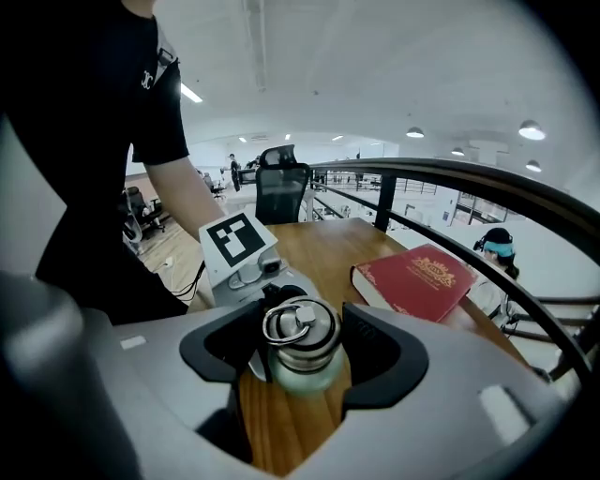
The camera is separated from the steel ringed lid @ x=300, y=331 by 3.2 inches.
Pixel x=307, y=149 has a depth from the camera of 177.5 inches.
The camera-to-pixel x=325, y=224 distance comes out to 23.1 inches.
